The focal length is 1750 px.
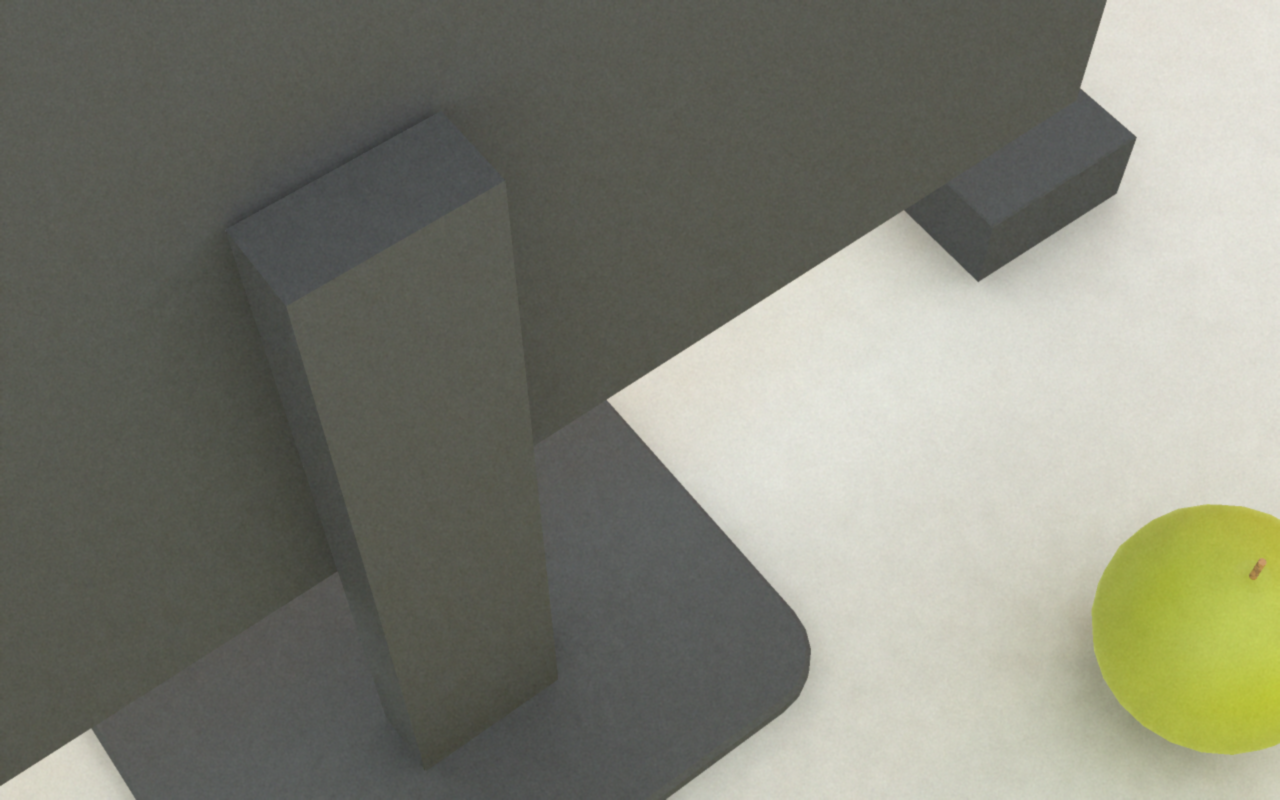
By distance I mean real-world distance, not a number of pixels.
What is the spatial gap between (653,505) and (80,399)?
0.29 m

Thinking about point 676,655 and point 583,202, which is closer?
point 583,202

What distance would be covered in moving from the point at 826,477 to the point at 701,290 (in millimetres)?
154

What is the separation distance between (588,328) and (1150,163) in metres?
0.34

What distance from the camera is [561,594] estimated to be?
24.56 inches

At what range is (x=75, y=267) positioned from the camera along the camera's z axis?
13.90 inches

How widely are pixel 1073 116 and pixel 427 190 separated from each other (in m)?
0.40

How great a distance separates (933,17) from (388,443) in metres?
0.20

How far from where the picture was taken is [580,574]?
628 mm

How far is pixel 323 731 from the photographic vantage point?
59.7 centimetres

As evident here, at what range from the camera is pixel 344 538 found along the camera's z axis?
46.3 centimetres

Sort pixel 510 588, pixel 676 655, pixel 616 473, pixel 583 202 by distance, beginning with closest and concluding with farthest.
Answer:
pixel 583 202 → pixel 510 588 → pixel 676 655 → pixel 616 473

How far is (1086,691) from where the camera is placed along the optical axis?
61.4 centimetres

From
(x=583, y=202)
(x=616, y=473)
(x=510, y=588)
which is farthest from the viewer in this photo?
(x=616, y=473)

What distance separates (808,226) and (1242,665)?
0.19 m

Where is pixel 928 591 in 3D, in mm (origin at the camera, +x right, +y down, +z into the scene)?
(105, 70, 635)

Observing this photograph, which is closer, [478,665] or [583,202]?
[583,202]

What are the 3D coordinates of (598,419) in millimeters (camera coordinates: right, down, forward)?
(-16, 7, 663)

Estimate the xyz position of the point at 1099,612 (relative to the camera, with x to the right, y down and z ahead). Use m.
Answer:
(0.153, 0.071, 0.582)

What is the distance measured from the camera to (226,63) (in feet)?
1.11

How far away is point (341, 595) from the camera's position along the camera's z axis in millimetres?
624

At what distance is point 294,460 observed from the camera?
45.4cm
